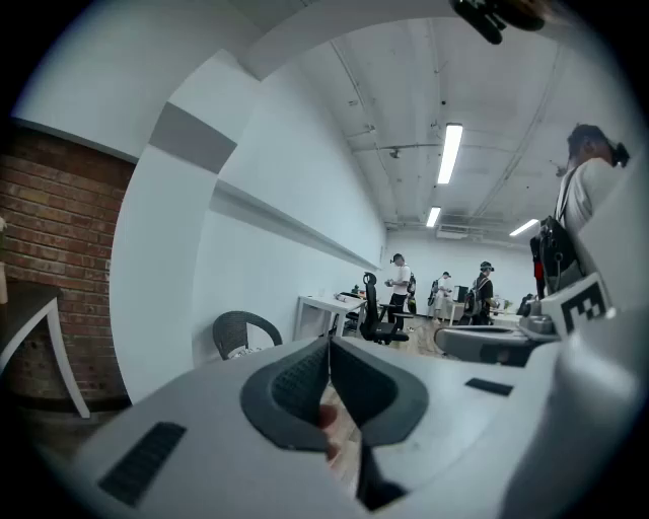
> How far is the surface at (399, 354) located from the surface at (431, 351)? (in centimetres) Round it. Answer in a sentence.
distance from the surface at (399, 354) to the surface at (431, 351) is roughly 303 centimetres
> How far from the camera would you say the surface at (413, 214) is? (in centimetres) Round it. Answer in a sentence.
The z-distance from the camera to the surface at (413, 214) is 426 centimetres.
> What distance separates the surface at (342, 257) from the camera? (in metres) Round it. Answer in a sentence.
Seen from the camera, the surface at (342, 257) lies at a depth of 2.61 metres.
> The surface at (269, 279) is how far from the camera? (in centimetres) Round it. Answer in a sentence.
Along the camera's viewing axis, the surface at (269, 279) is 131 centimetres out.
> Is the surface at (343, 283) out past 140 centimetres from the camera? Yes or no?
yes
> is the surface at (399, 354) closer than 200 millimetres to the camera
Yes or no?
yes
